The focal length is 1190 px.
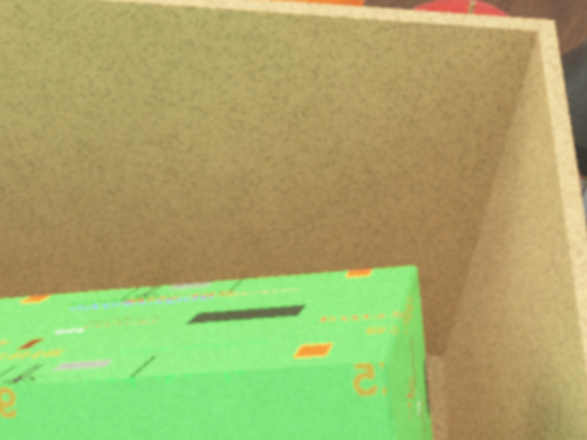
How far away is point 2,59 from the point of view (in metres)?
0.36

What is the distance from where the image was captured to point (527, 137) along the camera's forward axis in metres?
0.35

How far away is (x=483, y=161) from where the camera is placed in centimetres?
38.7

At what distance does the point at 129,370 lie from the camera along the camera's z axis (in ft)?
0.73

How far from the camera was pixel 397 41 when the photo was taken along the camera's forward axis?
1.151 ft

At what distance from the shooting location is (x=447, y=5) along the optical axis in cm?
51.5

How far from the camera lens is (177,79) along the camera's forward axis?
365mm

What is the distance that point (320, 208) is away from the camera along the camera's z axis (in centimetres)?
40.7
